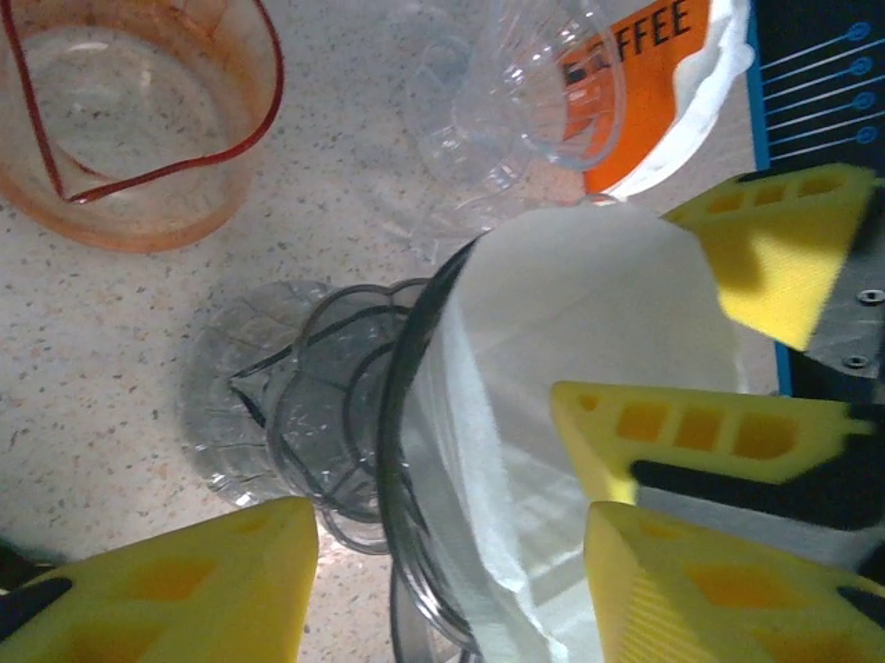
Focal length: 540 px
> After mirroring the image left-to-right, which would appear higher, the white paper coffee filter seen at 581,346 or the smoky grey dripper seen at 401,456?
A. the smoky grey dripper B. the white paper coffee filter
B.
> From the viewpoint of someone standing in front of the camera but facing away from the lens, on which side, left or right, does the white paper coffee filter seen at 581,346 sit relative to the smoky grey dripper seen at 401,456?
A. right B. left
A.
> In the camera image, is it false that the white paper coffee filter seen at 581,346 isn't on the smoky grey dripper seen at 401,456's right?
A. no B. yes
B.
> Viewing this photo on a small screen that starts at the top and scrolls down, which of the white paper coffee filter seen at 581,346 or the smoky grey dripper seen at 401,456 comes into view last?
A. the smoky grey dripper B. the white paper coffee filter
A.
